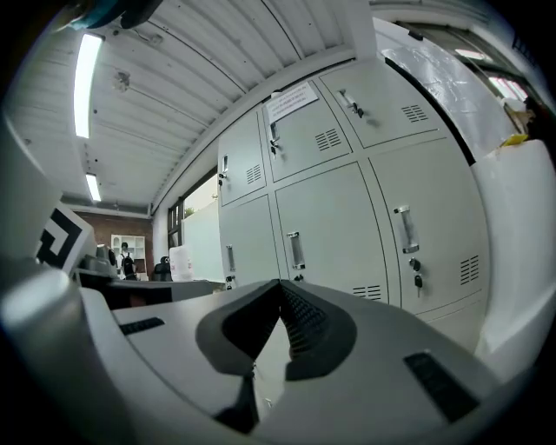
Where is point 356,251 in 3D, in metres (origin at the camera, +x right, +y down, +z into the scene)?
(0.192, 0.082, 0.298)

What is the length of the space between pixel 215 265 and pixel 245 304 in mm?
2319

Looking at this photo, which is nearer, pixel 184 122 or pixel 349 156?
pixel 349 156

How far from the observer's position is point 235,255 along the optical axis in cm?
50.9

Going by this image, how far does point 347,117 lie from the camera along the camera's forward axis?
0.330m

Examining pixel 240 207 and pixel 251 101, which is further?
pixel 251 101

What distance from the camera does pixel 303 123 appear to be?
1.343ft

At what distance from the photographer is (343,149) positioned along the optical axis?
1.096ft

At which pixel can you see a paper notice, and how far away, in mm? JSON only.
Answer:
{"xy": [292, 102], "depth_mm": 443}

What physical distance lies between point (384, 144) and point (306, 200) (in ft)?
0.905

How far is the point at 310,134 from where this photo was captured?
1.286ft

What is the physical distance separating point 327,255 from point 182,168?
286.0 cm

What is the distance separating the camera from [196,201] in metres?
2.595

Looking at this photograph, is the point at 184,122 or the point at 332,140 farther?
the point at 184,122

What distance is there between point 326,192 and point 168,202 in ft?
14.279

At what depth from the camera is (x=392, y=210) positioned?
0.261 metres

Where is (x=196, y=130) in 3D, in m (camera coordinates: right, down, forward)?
(-1.296, -1.374, 1.618)

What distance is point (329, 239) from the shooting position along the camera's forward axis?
1.105ft
